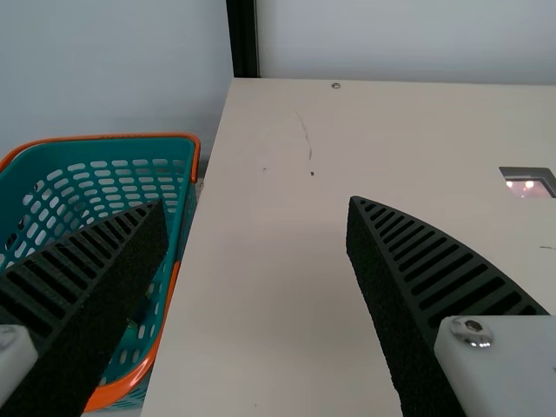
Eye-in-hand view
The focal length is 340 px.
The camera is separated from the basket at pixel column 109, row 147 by 21 inches.
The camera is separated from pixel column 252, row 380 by 10 inches.
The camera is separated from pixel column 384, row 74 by 23 inches.
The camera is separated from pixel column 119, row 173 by 23 inches.
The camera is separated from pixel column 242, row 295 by 12 inches.
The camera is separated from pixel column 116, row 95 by 25 inches.
